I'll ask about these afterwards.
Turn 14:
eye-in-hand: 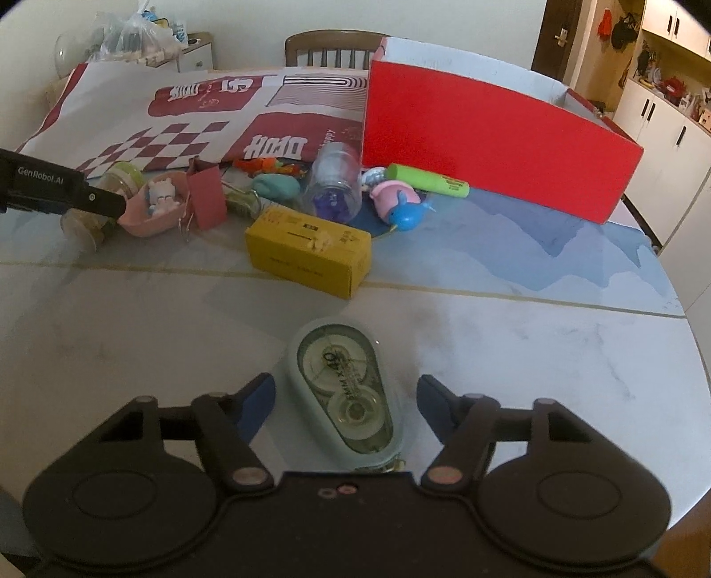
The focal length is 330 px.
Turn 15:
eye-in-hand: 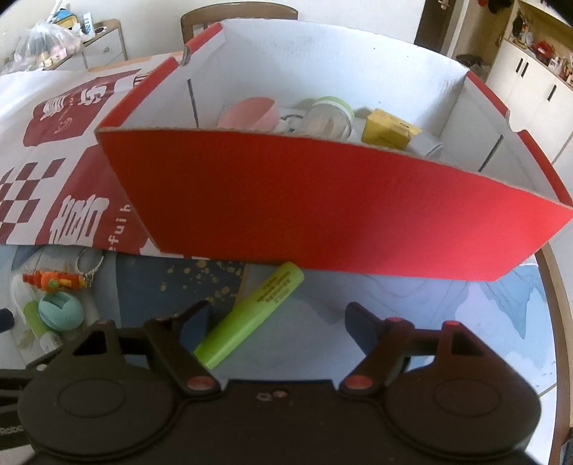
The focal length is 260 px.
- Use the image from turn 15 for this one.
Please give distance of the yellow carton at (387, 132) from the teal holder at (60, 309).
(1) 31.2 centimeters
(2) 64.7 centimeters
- 1
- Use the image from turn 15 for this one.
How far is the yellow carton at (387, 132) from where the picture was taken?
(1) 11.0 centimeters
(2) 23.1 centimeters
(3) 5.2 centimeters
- 2
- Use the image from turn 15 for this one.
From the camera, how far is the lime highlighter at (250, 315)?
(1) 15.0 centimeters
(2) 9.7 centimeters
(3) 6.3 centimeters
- 1
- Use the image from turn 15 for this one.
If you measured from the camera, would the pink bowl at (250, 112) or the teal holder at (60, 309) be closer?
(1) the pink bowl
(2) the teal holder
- 2
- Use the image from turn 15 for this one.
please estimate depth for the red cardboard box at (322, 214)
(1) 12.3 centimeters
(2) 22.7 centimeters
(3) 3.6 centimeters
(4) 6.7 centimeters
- 1
